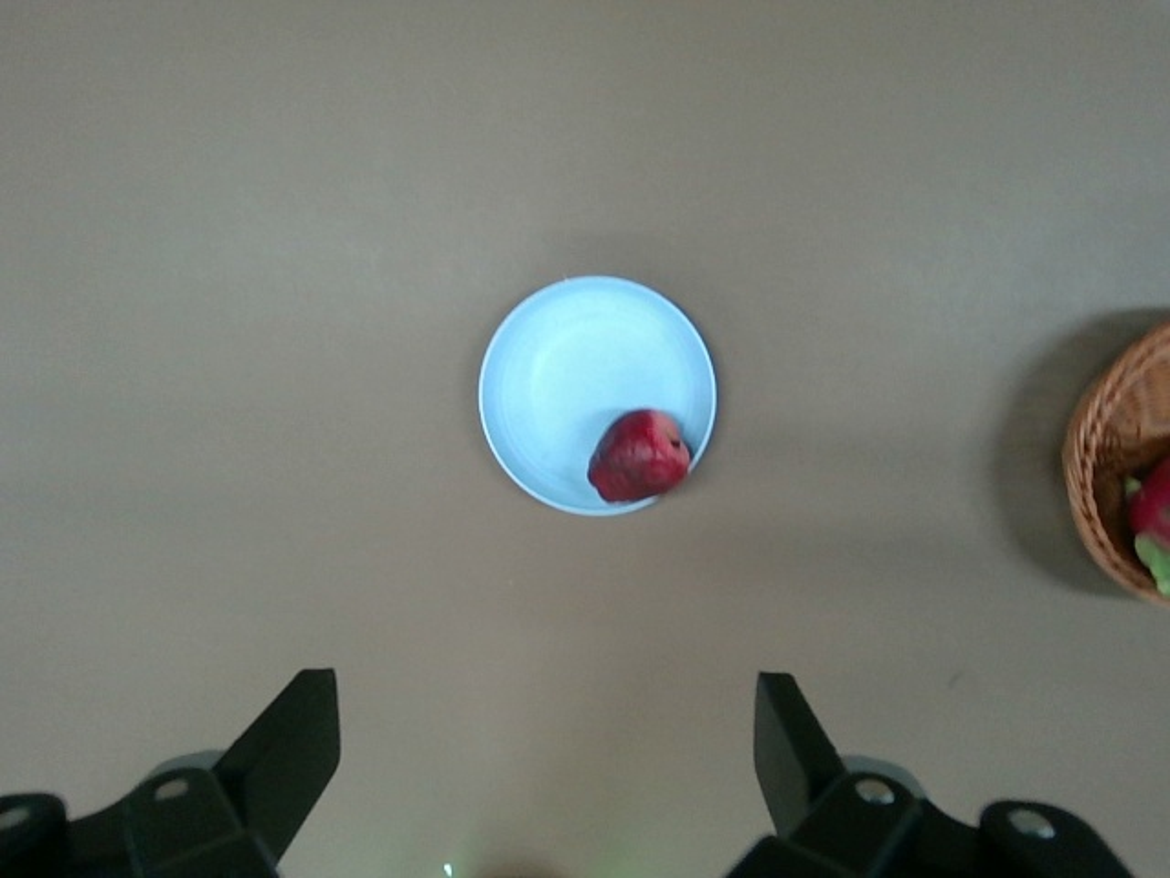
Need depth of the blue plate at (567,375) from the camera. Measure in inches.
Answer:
Estimated at 24.2 inches.
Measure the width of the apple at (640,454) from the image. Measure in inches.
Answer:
3.3 inches or so.
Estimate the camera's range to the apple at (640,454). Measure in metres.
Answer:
It's about 0.556 metres away.
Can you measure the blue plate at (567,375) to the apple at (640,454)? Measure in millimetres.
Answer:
Somewhere around 108 millimetres.
